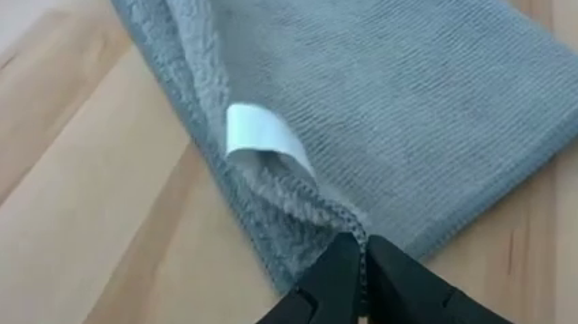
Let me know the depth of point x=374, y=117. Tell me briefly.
Roughly 0.162 meters from the viewpoint.
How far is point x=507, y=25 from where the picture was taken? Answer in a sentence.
Point x=507, y=25 sits about 0.180 meters away.
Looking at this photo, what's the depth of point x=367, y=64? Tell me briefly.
Close to 0.175 meters.
